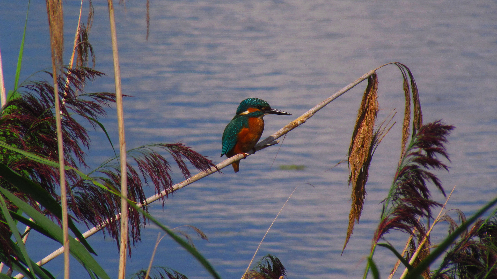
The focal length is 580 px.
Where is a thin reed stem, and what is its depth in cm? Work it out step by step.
Location: (218, 166)
Edges: (17, 275), (372, 72)
Apparent span = sqrt((372 - 17)^2 + (275 - 72)^2) = 409 px
Real span ≈ 53.9 cm
Distance from the camera = focal length * real span / apparent span = 580 * 53.9 / 409 = 76.4 cm
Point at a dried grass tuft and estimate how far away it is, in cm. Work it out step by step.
Location: (361, 150)
Edges: (343, 248), (373, 74)
Apparent span = sqrt((373 - 343)^2 + (248 - 74)^2) = 177 px
Real span ≈ 23.0 cm
Distance from the camera = focal length * real span / apparent span = 580 * 23.0 / 177 = 75.4 cm
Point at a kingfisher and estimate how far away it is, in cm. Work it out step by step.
Location: (246, 127)
Edges: (226, 156), (264, 101)
Apparent span = sqrt((264 - 226)^2 + (156 - 101)^2) = 67 px
Real span ≈ 11.4 cm
Distance from the camera = focal length * real span / apparent span = 580 * 11.4 / 67 = 98.7 cm
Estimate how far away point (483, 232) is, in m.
0.700
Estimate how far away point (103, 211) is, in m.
0.687
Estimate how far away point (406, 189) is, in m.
0.662
